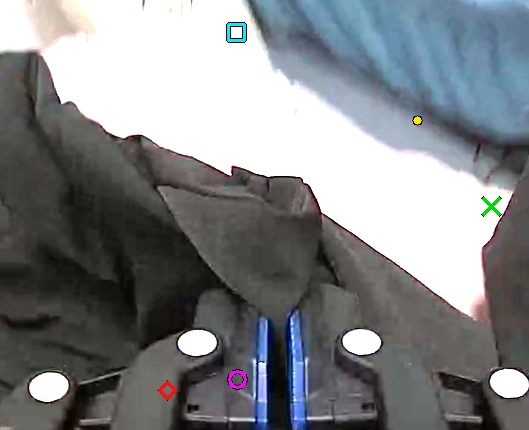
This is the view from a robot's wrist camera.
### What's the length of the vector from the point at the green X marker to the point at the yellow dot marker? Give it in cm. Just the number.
86.8

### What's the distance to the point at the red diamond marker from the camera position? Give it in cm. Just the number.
7.7

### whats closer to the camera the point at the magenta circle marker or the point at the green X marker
point at the magenta circle marker

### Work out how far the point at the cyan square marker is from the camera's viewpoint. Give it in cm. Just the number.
123.0

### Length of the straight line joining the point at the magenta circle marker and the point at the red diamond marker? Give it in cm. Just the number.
1.4

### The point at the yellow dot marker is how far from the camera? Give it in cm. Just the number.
128.7

